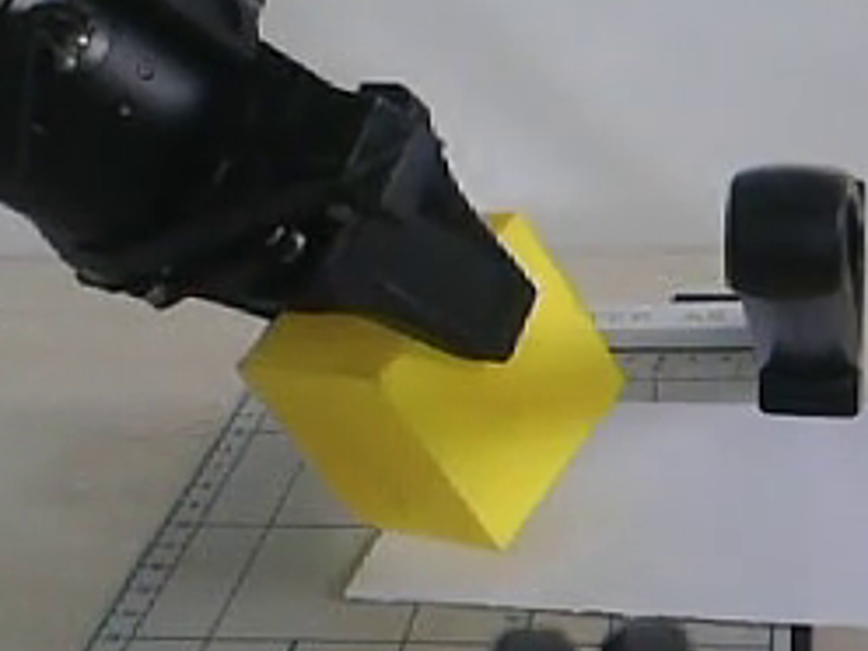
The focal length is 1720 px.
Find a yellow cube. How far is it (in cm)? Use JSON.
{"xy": [435, 446], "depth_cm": 41.0}
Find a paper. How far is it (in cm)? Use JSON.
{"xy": [698, 509], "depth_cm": 46.2}
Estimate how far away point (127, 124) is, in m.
0.355
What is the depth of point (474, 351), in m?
0.408
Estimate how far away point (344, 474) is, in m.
0.446
